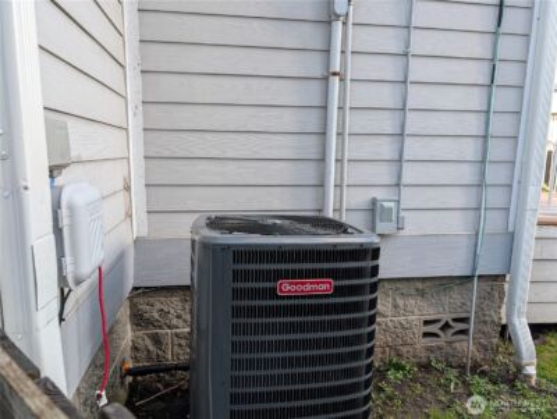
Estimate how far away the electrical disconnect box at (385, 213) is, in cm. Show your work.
Endpoints: (385, 198), (385, 234)
True span ~ 21.8 cm
Span in the image = 234 - 198 = 36 px
Focal length ~ 390 px
Depth = focal length * true span / span in the image = 390 * 21.8 / 36 = 236.2 cm
